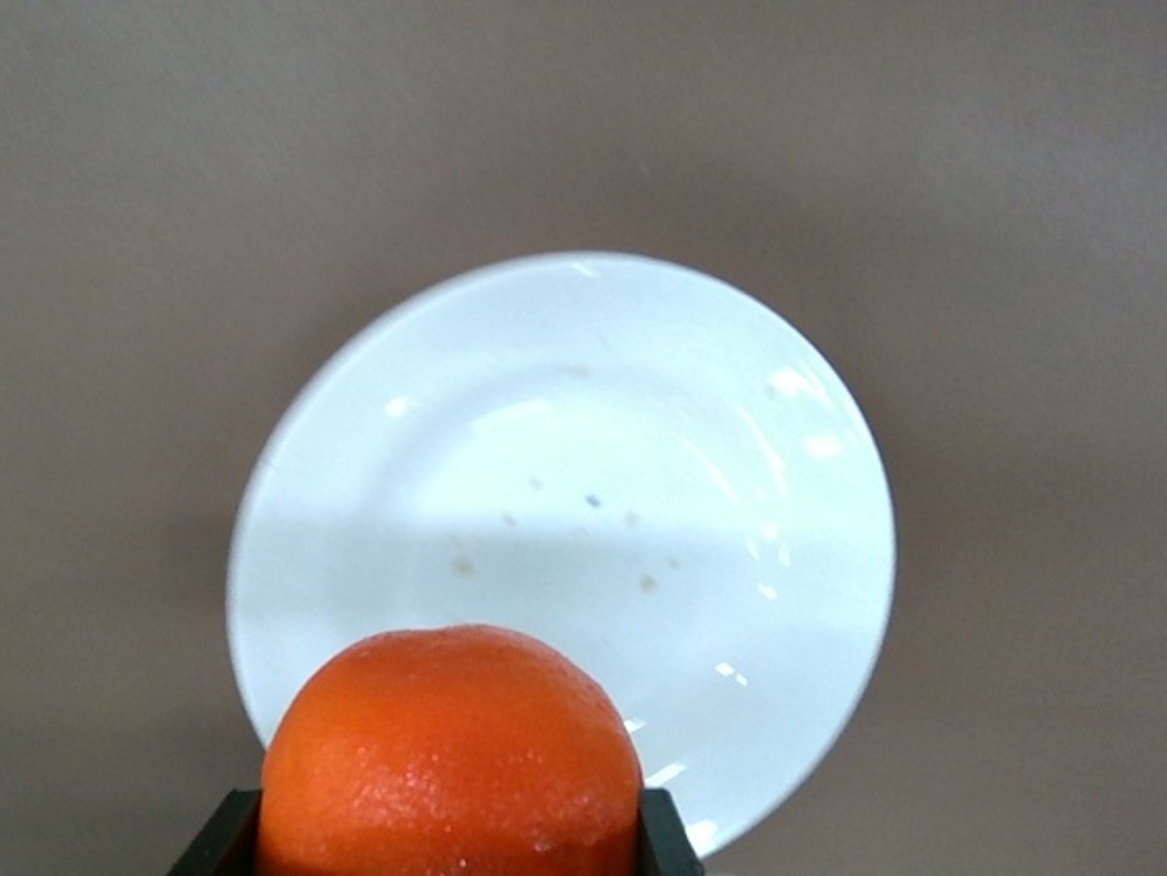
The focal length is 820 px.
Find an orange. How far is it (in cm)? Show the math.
Location: (453, 780)
Endpoints: (262, 818), (635, 818)
Size in the image = 635 - 262 = 373 px
True size ≈ 6.3 cm
Depth = focal length × true size / size in the image = 820 × 6.3 / 373 = 13.8 cm
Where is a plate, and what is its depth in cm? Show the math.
Location: (584, 451)
Endpoints: (267, 448), (888, 613)
Size in the image = √((888 - 267)² + (613 - 448)²) = 643 px
True size ≈ 22.0 cm
Depth = focal length × true size / size in the image = 820 × 22.0 / 643 = 28.1 cm
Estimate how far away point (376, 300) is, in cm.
26.6
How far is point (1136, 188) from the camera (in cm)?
30.4
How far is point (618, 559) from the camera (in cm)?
29.8
